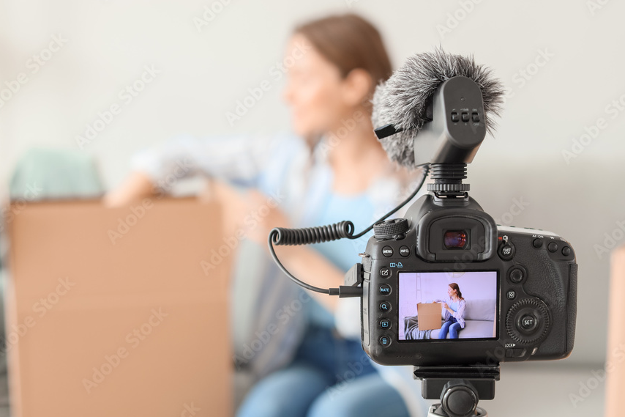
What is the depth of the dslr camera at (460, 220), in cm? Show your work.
Endpoints: (469, 77), (469, 364)
True size ~ 26.0 cm
Apparent size = 364 - 77 = 287 px
Focal length ~ 560 px
Distance from the camera = focal length * true size / apparent size = 560 * 26.0 / 287 = 50.7 cm
